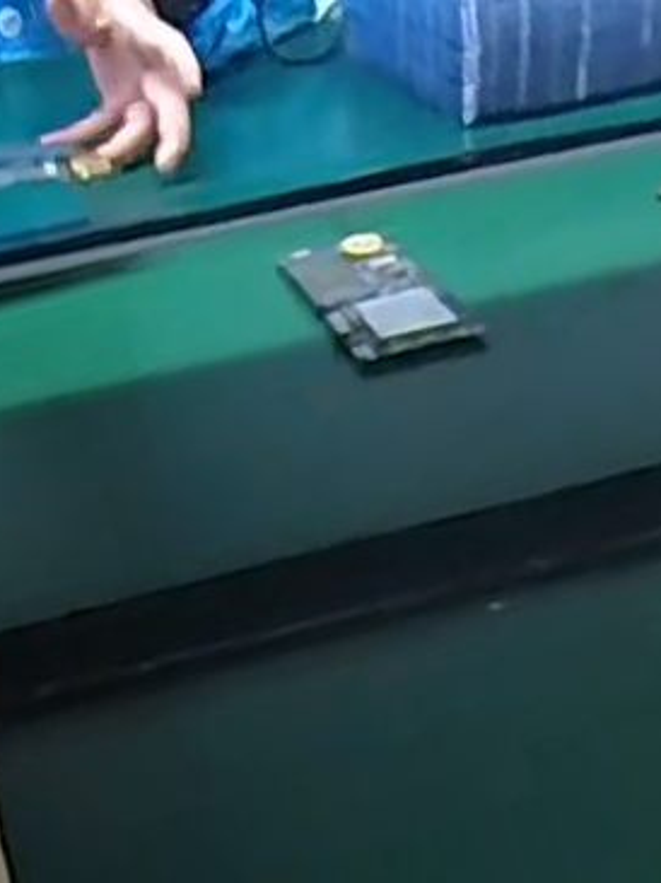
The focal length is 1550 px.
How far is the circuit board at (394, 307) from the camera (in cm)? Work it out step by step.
Edge pixels: (280, 264), (483, 333)
Real size ≈ 10.8 cm
Size in the image = √((483 - 280)² + (333 - 264)²) = 214 px
Distance = focal length · real size / size in the image = 1550 · 10.8 / 214 = 78.2 cm
